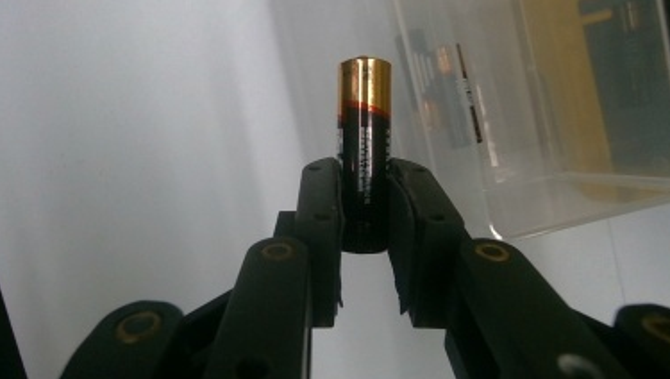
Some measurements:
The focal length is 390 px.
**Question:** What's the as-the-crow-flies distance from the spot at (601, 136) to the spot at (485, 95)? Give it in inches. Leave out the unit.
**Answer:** 2.4

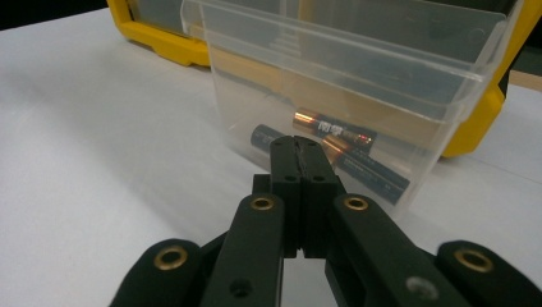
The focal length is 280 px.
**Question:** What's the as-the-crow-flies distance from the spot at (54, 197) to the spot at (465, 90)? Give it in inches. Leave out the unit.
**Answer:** 8.4

